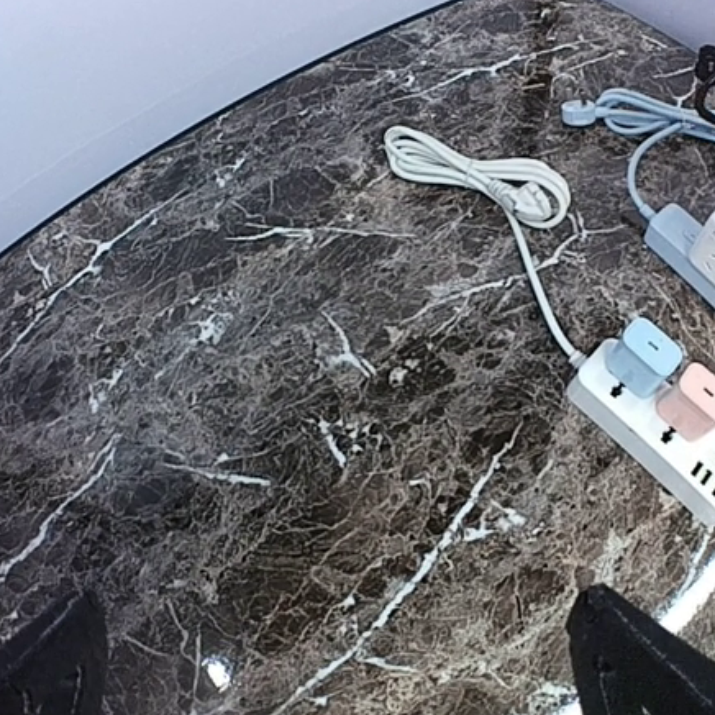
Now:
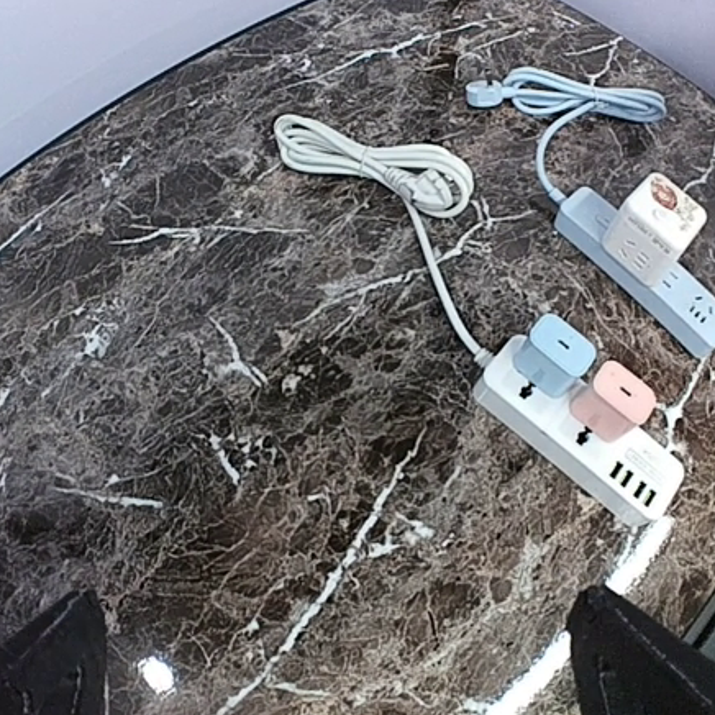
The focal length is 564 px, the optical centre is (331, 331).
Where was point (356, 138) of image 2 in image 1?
[460, 151]
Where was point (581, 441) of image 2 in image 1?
[665, 440]
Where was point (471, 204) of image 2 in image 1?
[567, 216]
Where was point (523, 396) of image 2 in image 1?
[614, 394]
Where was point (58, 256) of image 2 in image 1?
[173, 249]
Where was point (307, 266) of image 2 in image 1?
[415, 268]
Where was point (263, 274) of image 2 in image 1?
[373, 274]
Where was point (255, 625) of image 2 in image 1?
[350, 601]
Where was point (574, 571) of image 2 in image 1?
[653, 565]
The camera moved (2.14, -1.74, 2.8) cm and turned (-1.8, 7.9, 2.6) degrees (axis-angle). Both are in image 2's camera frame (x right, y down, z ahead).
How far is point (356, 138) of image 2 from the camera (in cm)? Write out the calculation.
Match in image 1: (460, 151)
Lens distortion: too large to triangulate
Depth ≈ 50.1 cm
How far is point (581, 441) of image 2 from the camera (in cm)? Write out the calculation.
Match in image 1: (665, 440)
Lens distortion: too large to triangulate
Depth ≈ 34.6 cm
